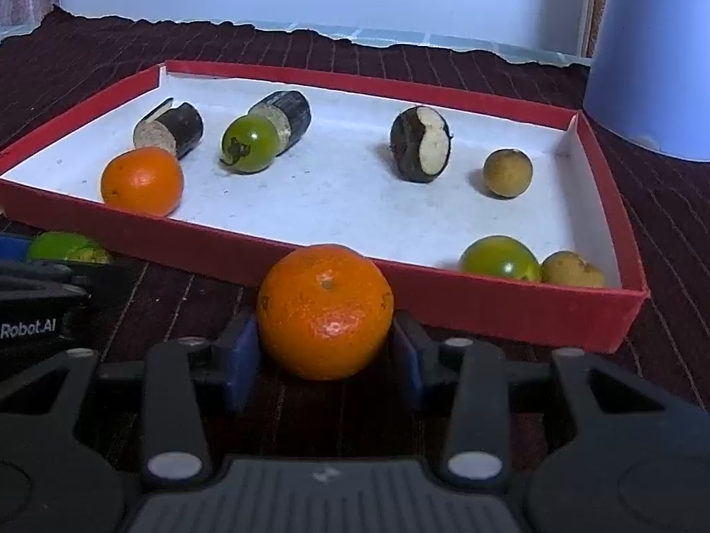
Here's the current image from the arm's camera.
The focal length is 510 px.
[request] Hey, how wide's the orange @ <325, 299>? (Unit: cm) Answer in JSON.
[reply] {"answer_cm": 3.6}
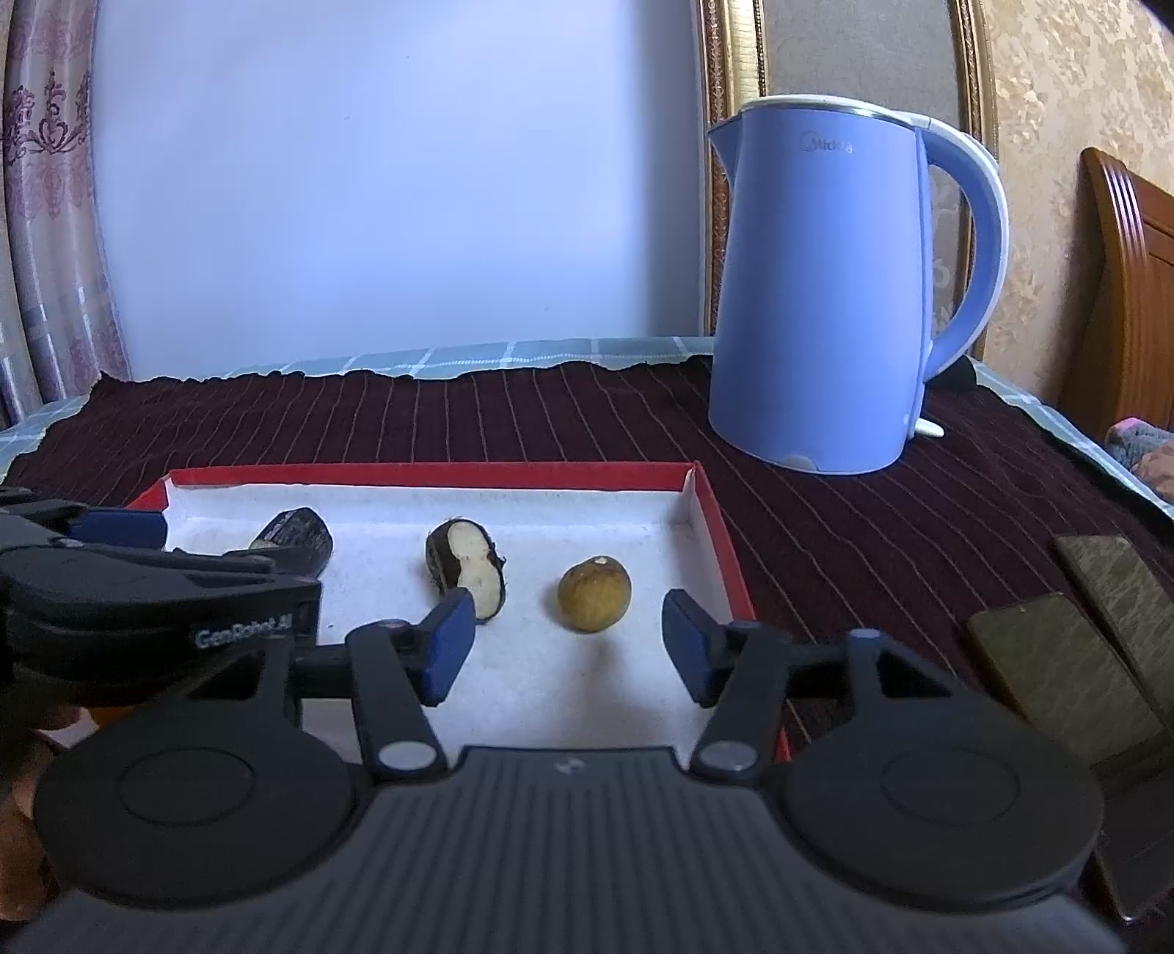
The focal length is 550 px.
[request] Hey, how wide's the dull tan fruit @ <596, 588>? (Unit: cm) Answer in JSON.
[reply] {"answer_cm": 2.8}
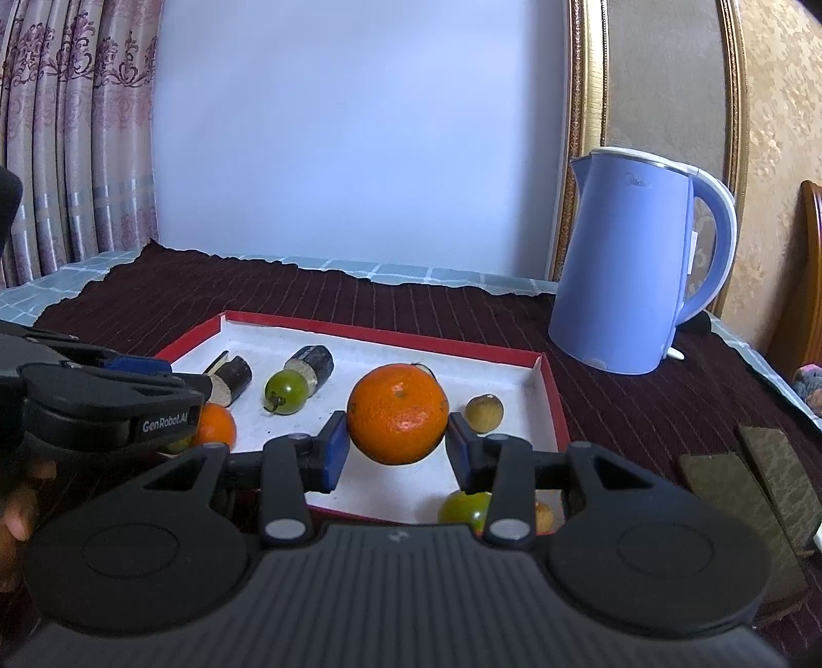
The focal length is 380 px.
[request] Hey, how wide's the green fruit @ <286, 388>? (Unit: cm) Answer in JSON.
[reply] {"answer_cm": 3.4}
